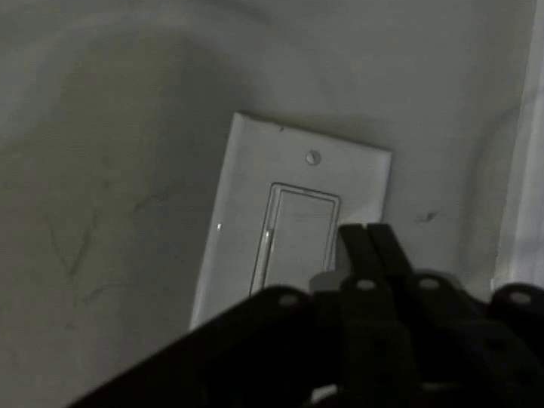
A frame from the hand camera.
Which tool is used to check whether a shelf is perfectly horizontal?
A spirit level
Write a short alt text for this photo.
Robot gripper near a light switch
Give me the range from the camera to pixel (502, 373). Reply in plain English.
0.090 metres or so.
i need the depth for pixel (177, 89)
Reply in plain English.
That's 0.250 metres.
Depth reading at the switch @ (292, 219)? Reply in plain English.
Estimated at 0.253 metres.
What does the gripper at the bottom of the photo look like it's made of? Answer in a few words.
Black plastic or metal parts, with screws
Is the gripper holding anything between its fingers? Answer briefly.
No, nothing that can be seen
